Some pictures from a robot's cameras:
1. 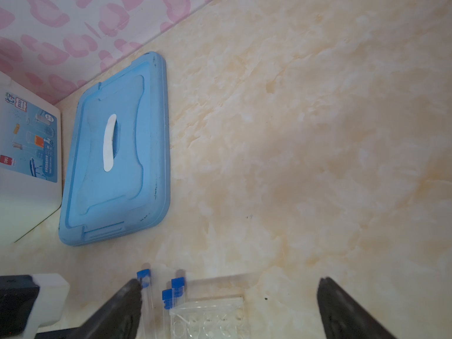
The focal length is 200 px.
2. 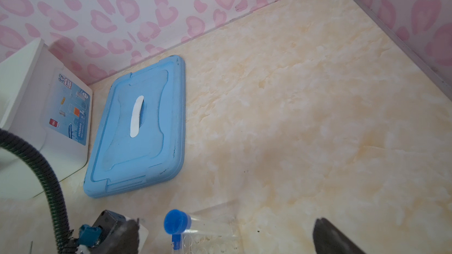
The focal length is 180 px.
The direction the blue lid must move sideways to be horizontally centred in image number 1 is right.
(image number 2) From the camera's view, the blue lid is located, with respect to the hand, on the left.
